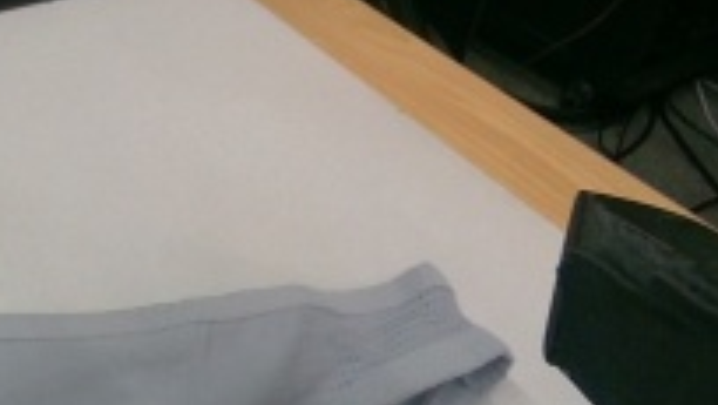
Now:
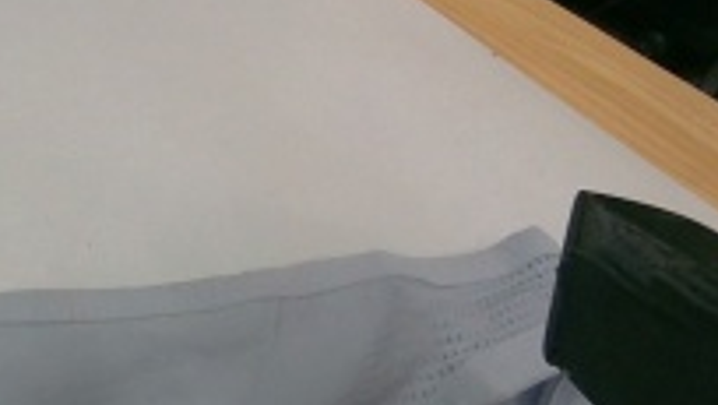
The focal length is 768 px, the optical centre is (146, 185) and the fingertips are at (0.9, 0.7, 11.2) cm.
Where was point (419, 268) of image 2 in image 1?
[328, 298]
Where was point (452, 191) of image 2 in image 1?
[358, 233]
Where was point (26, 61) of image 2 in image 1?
out of view
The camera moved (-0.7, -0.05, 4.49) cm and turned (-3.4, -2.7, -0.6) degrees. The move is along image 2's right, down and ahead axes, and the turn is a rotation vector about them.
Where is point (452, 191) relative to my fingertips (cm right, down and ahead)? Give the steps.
Match in image 1: (358, 233)
Lens distortion: small
Corrected for the turn = (358, 233) rotated by (3.4, 2.7, 0.6) degrees = (397, 190)
Parallax in x = 397 - 452 = -55 px
Pixels from centre = 397 - 146 = 251 px
Depth = (focal length * move right - pixels from centre * move ahead) / parallax = (768 * (-0.7) - 251 * 4.49) / (-55) = (-537.6 - 1126.99) / (-55) = -1664.59 / (-55) = 30.3 cm
Right of the camera = (x - centre x) * depth / focal length = (452 - 146) * 30.3 / 768 = 12.1 cm
Down from the camera = (y - centre y) * depth / focal length = (191 - 185) * 30.3 / 768 = 0.2 cm
Offset = (right, down, depth) - fingertips = (12.1, 0.2, 30.3) - (0.9, 0.7, 11.2) = (11.2, -0.5, 19.1) cm
Between the fingers? no
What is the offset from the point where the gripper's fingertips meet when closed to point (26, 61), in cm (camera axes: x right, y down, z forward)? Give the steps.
Match in image 1: out of view, so can't triangulate
Estimated depth ≈ 35.7 cm
Right of the camera = (x - centre x) * depth / focal length = (26 - 146) * 35.7 / 768 = -5.6 cm
Down from the camera = (y - centre y) * depth / focal length = (61 - 185) * 35.7 / 768 = -5.8 cm
Offset = (right, down, depth) - fingertips = (-5.6, -5.8, 35.7) - (0.9, 0.7, 11.2) = (-6.5, -6.5, 24.5) cm
Between the fingers? no
